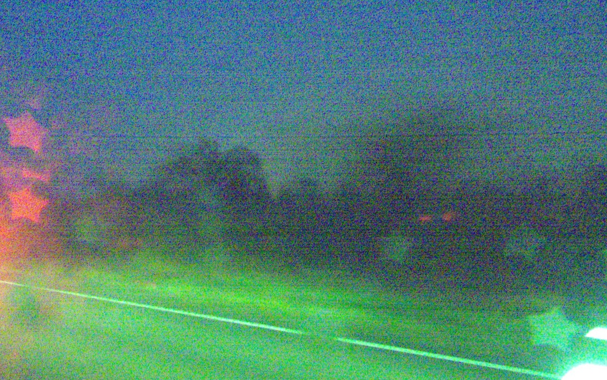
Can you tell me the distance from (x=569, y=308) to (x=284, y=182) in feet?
22.1

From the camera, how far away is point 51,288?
10759 mm

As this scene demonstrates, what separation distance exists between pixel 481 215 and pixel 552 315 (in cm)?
202

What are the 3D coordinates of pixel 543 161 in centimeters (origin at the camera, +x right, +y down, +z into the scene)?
(391, -44, 835)

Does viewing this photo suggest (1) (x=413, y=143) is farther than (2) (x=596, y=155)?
Yes

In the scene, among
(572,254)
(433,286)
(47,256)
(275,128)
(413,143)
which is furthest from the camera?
(47,256)

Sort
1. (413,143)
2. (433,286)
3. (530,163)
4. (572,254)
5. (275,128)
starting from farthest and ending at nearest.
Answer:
(275,128) > (413,143) > (433,286) > (530,163) > (572,254)

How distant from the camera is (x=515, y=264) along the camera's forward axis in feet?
27.9

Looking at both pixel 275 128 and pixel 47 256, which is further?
pixel 47 256

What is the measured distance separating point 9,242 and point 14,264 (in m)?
0.98

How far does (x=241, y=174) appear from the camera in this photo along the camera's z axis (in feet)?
46.0

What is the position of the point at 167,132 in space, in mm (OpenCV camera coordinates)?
(-4502, -1876, 15121)

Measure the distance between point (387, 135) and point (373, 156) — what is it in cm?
58

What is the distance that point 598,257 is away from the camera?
817 cm

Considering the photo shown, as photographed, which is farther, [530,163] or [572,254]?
[530,163]

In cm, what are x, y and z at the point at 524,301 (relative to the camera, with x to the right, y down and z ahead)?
(373, 187, 843)

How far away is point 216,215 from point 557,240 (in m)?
7.79

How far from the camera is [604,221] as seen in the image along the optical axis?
8668 mm

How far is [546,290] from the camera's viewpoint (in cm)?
830

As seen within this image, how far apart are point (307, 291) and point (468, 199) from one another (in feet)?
12.5

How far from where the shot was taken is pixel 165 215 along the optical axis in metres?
13.1

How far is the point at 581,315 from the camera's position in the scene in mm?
7744

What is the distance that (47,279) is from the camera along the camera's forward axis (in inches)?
511
